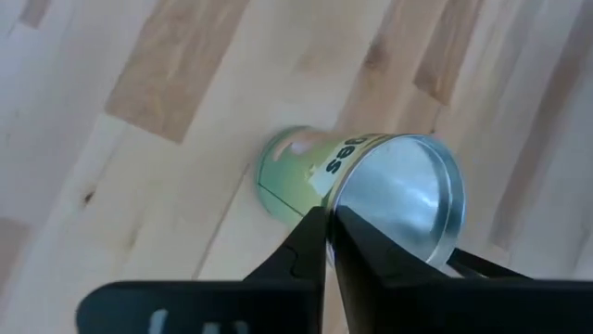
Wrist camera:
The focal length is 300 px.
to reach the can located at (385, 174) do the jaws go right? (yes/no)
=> yes
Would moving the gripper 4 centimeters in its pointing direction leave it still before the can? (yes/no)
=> no
